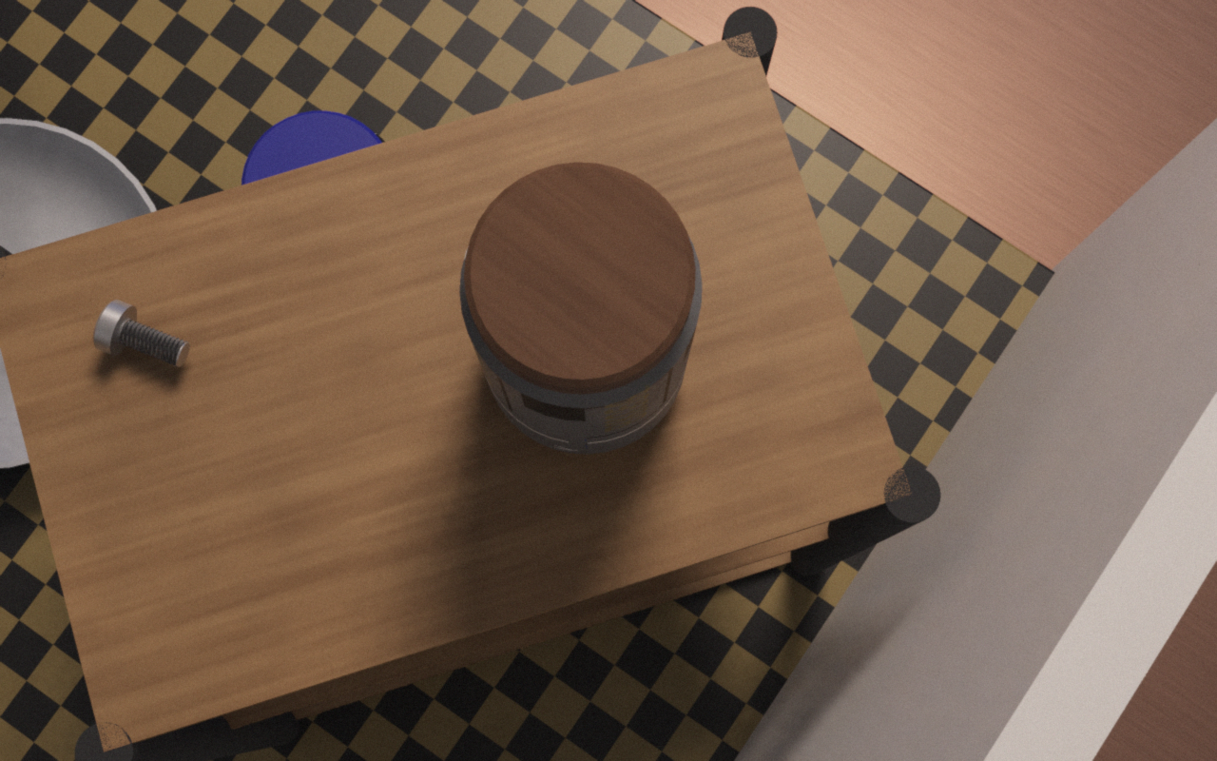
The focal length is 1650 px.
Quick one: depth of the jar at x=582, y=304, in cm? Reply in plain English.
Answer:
About 46.6 centimeters from the camera.
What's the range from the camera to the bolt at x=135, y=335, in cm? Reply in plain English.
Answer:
58.2 centimeters from the camera.
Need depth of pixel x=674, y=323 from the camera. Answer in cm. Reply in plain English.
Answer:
Roughly 46.5 centimeters.
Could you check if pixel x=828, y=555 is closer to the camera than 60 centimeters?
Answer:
Nope.
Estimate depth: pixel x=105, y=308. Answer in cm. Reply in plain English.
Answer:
Depth: 57.8 centimeters.
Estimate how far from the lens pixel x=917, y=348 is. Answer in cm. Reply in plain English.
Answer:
Depth: 91.2 centimeters.
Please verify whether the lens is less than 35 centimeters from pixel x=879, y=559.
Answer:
Nope.
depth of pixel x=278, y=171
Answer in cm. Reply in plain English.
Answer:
81.0 centimeters from the camera.
